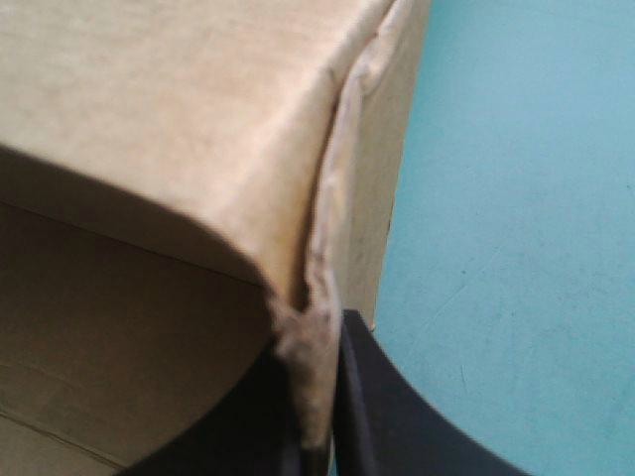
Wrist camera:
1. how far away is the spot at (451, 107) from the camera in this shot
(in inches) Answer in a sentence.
The camera is separated from the spot at (451, 107) by 13.3 inches.
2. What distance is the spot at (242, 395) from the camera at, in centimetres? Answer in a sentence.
In camera coordinates, the spot at (242, 395) has a depth of 8.0 centimetres.
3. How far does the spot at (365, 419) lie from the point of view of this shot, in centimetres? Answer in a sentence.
The camera sees the spot at (365, 419) at a depth of 7.3 centimetres.
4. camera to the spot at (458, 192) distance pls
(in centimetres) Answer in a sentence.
In camera coordinates, the spot at (458, 192) has a depth of 29.3 centimetres.
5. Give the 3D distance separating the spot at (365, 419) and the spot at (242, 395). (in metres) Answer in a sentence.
In the real scene, the spot at (365, 419) and the spot at (242, 395) are separated by 0.021 metres, point to point.
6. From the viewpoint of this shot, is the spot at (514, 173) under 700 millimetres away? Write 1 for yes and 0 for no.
1
